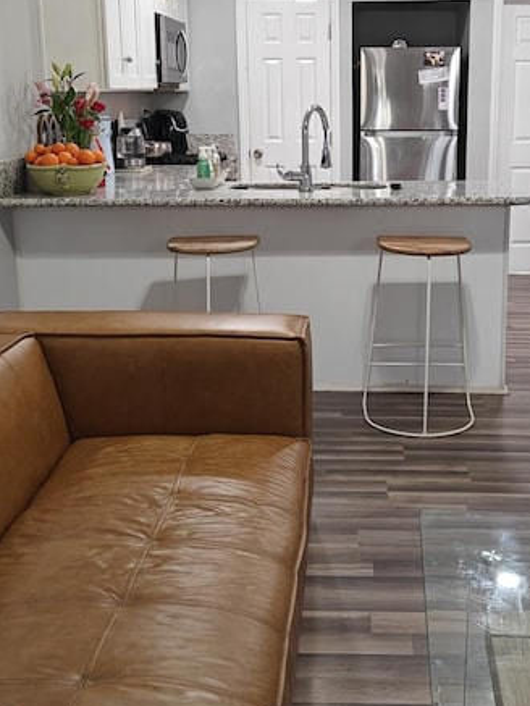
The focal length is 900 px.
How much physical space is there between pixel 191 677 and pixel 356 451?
2.15m

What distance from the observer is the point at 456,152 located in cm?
653

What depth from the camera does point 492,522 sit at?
2.26 meters

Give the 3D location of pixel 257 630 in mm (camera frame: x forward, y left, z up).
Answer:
(1643, 11, -489)

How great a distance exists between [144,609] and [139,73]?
3.92 metres

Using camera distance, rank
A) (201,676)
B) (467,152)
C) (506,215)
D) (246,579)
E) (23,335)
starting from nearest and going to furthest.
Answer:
(201,676) → (246,579) → (23,335) → (506,215) → (467,152)

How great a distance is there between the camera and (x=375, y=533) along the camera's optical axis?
2919 millimetres

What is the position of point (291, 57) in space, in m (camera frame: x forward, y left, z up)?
(6.45, -0.19, 2.17)

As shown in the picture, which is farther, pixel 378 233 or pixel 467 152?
pixel 467 152

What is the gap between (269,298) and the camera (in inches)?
166

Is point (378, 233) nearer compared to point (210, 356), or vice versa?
point (210, 356)

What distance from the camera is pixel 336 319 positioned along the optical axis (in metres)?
4.21

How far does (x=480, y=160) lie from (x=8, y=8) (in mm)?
3781

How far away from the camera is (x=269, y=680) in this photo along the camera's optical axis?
1.54 metres

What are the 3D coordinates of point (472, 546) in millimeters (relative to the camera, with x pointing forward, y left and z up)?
(2164, -497, -460)

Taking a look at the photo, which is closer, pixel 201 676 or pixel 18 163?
pixel 201 676

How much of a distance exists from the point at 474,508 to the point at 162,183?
2.30 meters

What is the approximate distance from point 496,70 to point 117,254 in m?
3.60

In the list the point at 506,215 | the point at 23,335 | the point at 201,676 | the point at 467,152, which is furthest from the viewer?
the point at 467,152

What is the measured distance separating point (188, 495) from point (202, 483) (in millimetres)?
62

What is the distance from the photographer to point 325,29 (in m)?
6.39

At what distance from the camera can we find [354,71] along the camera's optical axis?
651cm

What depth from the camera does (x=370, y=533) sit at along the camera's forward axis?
292 centimetres
